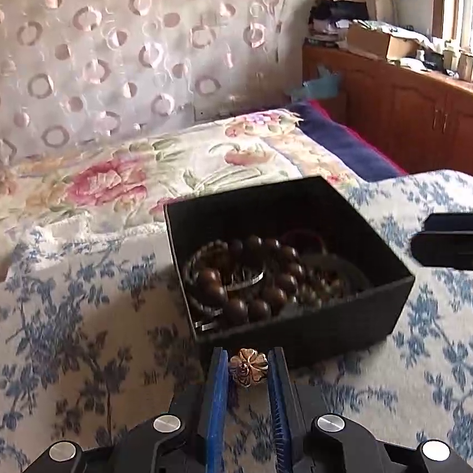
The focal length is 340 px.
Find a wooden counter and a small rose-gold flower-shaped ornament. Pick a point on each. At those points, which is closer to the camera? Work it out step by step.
Wooden counter: at (444, 101), depth: about 115.0 cm
Small rose-gold flower-shaped ornament: at (248, 366), depth: about 11.3 cm
Compare the depths: 11.3 < 115.0
Closer: small rose-gold flower-shaped ornament
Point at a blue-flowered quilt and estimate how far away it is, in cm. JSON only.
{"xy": [472, 396], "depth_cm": 17.9}
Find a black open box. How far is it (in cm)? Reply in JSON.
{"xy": [308, 326], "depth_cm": 17.4}
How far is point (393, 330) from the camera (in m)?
0.22
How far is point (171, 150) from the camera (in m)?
1.11
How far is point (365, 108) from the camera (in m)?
1.61
